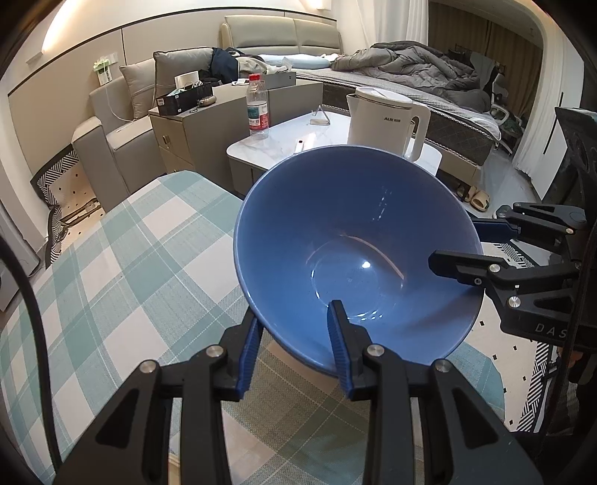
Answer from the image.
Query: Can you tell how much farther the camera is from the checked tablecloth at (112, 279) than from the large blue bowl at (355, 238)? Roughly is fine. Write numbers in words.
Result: Thirty-seven millimetres
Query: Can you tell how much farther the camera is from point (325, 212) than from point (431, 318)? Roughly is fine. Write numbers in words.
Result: Fifty-four millimetres
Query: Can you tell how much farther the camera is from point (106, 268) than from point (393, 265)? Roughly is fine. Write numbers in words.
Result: Sixty-two millimetres
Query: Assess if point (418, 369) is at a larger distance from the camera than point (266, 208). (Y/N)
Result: N
